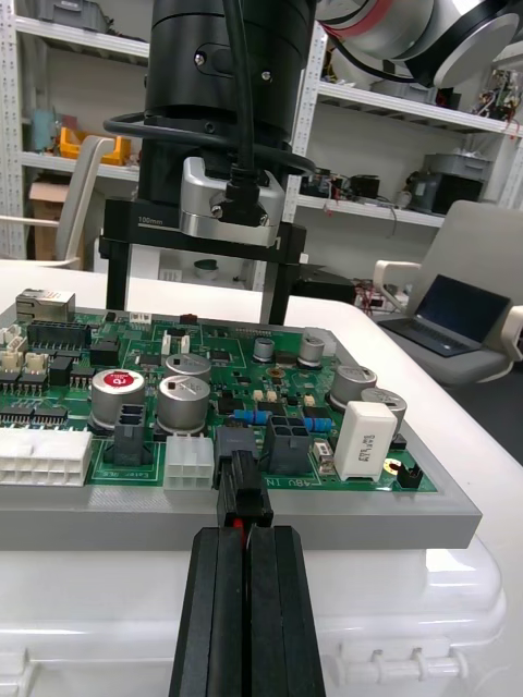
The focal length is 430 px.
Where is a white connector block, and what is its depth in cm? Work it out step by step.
Location: (38, 455)
Edge pixels: (45, 429), (45, 485)
Size in the image = 485 − 429 = 56 px
Real size ≈ 1.6 cm
Distance = focal length × real size / size in the image = 430 × 1.6 / 56 = 12.3 cm
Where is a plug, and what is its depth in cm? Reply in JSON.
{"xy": [241, 494], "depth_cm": 11.4}
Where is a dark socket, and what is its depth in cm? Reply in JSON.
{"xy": [232, 442], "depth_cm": 13.4}
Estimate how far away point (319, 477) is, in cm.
14.3
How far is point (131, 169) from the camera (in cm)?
233.6
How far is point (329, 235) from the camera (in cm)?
296.3
